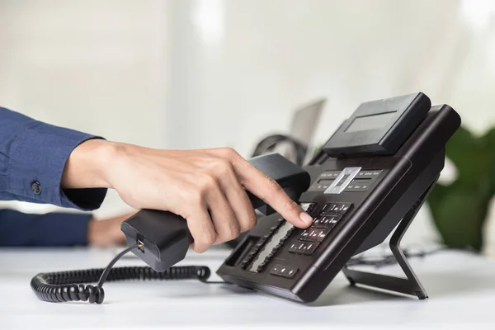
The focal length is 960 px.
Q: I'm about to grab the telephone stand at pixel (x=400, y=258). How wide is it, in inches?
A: Roughly 3.8 in.
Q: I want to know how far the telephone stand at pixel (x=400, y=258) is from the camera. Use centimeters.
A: Roughly 75.7 cm.
